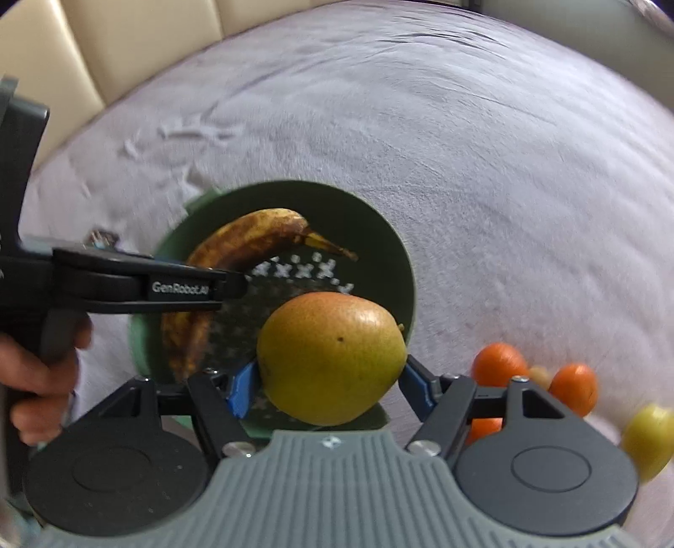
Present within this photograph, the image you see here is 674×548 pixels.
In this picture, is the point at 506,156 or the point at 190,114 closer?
the point at 506,156

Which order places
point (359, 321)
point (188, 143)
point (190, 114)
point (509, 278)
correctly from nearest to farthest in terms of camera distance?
1. point (359, 321)
2. point (509, 278)
3. point (188, 143)
4. point (190, 114)

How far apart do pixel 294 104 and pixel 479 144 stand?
300mm

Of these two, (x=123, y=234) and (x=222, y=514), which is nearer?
(x=222, y=514)

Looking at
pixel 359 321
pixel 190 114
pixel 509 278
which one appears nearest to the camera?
pixel 359 321

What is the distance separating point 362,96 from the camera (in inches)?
18.04

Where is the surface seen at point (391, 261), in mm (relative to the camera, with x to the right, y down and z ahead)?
(37, -13, 191)

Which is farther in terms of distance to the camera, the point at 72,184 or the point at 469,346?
the point at 72,184

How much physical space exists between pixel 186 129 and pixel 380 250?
0.468 m

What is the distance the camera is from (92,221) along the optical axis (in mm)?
378

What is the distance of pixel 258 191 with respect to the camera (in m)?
0.245

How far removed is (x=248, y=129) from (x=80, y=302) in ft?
1.415

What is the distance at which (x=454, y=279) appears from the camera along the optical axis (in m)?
0.270

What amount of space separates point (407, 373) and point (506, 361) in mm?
123

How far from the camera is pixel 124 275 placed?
0.094m

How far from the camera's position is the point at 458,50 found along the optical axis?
1.944 feet

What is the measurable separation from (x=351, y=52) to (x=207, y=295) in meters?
0.723

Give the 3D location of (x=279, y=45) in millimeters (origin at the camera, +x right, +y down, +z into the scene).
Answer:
(-147, -658, 684)

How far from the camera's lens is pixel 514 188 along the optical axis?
0.323 metres

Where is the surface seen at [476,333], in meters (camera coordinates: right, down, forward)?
(0.120, 0.042, 0.242)

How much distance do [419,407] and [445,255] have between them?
8.31 inches

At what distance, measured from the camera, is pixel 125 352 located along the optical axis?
0.264 meters

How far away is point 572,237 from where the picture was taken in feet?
0.911
